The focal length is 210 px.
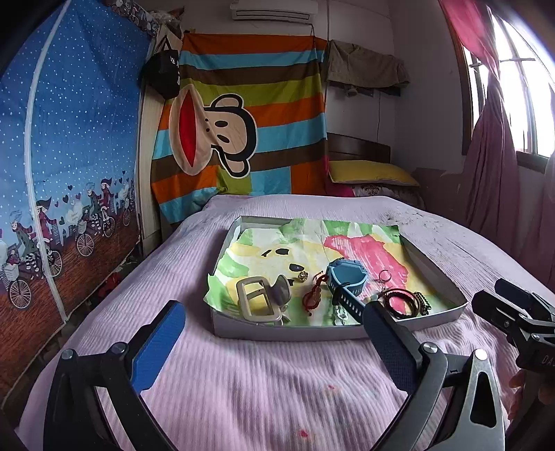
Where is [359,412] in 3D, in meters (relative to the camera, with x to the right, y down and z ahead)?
(0.066, 0.132, 0.116)

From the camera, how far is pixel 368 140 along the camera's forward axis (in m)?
1.624

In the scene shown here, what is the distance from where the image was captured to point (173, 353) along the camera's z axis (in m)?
0.143

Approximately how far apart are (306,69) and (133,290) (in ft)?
6.424

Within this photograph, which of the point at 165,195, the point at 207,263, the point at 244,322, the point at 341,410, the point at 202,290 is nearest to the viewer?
the point at 341,410

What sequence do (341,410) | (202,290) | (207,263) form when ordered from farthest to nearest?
1. (207,263)
2. (202,290)
3. (341,410)

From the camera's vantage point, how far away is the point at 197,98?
1215 millimetres

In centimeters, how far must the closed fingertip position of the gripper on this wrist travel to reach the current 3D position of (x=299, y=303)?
12.6

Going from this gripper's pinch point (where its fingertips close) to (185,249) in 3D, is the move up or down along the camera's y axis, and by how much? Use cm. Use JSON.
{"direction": "up", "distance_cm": 2.3}

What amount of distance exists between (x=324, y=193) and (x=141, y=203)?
1217mm

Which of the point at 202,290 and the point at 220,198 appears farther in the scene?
the point at 220,198

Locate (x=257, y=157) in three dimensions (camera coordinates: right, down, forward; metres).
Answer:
(-0.124, -0.623, 1.486)

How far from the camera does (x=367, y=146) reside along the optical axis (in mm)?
1640

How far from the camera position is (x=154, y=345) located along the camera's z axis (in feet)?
0.240

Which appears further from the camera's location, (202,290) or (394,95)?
(394,95)

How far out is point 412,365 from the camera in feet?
0.187

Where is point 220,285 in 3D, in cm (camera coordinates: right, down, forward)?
(-6.0, 4.8, 22.8)

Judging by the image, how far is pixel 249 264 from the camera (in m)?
0.309

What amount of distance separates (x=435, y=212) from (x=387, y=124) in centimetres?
98.7

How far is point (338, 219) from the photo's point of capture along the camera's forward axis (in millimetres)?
533

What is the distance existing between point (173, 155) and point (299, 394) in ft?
4.787

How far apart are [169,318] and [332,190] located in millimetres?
1332

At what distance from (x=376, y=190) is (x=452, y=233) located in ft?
2.967

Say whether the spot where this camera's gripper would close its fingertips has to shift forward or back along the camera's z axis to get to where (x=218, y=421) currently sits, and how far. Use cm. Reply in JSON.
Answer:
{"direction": "back", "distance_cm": 2.7}

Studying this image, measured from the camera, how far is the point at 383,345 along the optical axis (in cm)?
8.1

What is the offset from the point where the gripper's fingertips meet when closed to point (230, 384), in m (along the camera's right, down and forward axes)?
(-0.034, 0.076, 0.007)

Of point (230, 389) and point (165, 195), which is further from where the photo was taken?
point (165, 195)
